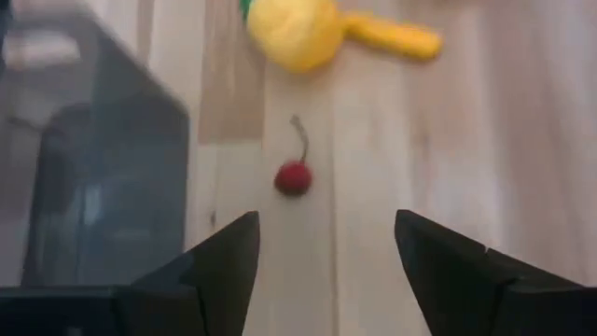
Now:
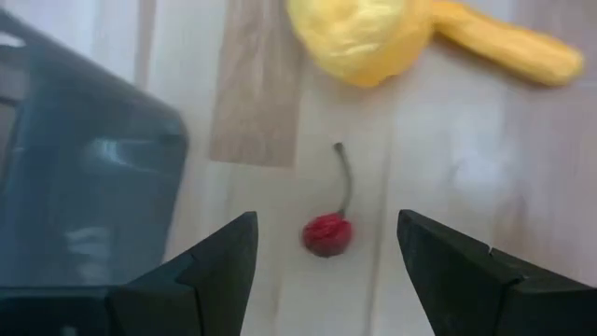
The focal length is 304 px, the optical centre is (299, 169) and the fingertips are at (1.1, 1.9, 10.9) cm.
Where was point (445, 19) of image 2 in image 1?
[353, 21]
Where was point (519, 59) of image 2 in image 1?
[403, 43]
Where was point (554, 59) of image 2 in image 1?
[424, 39]
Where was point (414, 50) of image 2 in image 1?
[335, 42]
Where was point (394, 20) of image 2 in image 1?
[313, 17]
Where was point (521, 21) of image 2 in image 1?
[403, 20]
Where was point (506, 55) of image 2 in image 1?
[395, 41]
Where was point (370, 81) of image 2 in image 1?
[307, 63]
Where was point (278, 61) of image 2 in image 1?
[244, 65]
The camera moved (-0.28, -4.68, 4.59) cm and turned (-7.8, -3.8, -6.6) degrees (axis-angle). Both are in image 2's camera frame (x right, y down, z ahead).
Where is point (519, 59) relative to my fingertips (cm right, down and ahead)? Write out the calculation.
Match in image 1: (403, 43)
Lens distortion: small
Corrected for the turn = (403, 43) rotated by (7.8, 3.8, 6.6) degrees = (452, 3)
Disparity in x = 452 − 519 = -67 px
Pixels from centre = 452 − 299 = 153 px
Depth = (focal length × move right − pixels from centre × move ahead) ÷ disparity = (304 × (-0.28) − 153 × 4.59) ÷ (-67) = (-85.12 − 702.27) ÷ (-67) = -787.39 ÷ (-67) = 11.8 cm
Right of the camera = (x − centre x) × depth ÷ focal length = (519 − 299) × 11.8 ÷ 304 = 8.5 cm
Down from the camera = (y − centre y) × depth ÷ focal length = (59 − 169) × 11.8 ÷ 304 = -4.3 cm
Offset = (right, down, depth) − fingertips = (8.5, -4.3, 11.8) − (1.1, 1.9, 10.9) = (7.4, -6.2, 0.9) cm
Would closing now pinch that exact spot? no
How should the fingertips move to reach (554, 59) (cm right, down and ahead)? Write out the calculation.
Match in image 1: (424, 39)
Lens distortion: small
Corrected for the turn = (424, 39) rotated by (7.8, 3.8, 6.6) degrees = (476, 0)
Disparity in x = 476 − 554 = -78 px
Pixels from centre = 476 − 299 = 177 px
Depth = (focal length × move right − pixels from centre × move ahead) ÷ disparity = (304 × (-0.28) − 177 × 4.59) ÷ (-78) = (-85.12 − 812.43) ÷ (-78) = -897.55 ÷ (-78) = 11.5 cm
Right of the camera ≈ 9.8 cm
Down from the camera ≈ -4.2 cm
Offset = (right, down, depth) − fingertips = (9.8, -4.2, 11.5) − (1.1, 1.9, 10.9) = (8.7, -6.1, 0.6) cm
Would closing now pinch that exact spot? no
